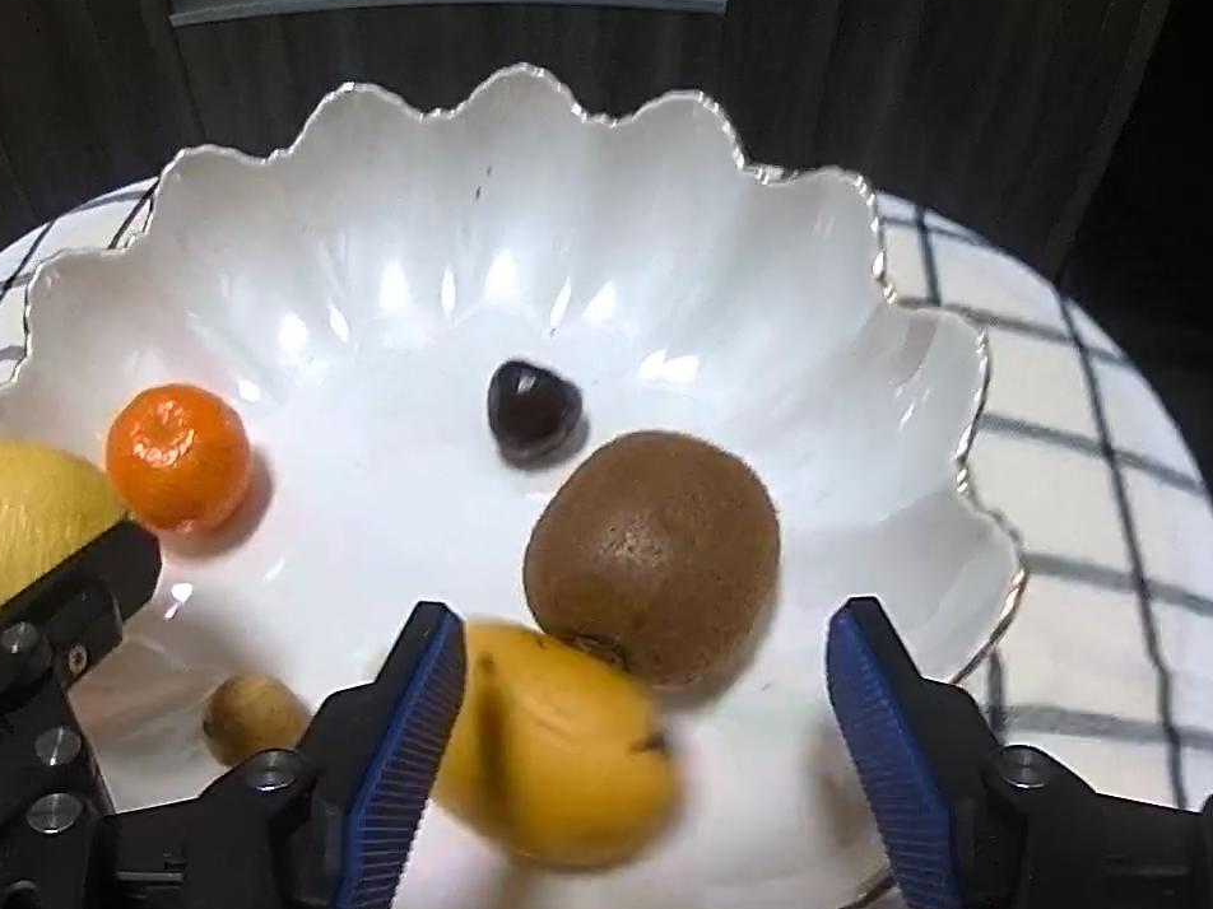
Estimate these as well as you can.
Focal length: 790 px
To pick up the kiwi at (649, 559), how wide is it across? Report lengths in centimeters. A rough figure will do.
approximately 6 centimeters
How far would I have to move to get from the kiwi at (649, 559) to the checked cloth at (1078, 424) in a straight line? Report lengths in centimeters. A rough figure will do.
approximately 19 centimeters
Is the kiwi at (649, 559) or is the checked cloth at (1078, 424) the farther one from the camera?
the checked cloth
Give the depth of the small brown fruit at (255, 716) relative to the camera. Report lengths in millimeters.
approximately 162 millimeters
